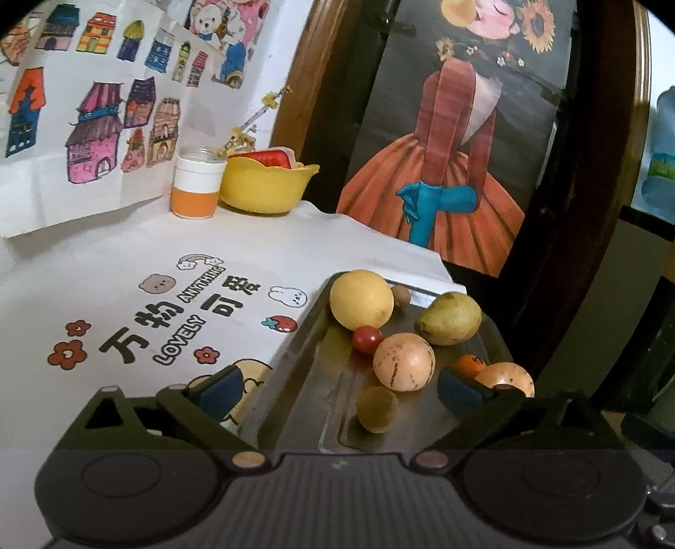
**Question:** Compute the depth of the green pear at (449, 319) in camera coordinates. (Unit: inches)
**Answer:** 11.0 in

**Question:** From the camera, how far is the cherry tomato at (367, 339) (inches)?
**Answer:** 10.0 in

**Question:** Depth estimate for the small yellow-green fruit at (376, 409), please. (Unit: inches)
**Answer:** 7.2 in

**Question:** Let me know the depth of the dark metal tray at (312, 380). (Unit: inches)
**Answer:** 8.5 in

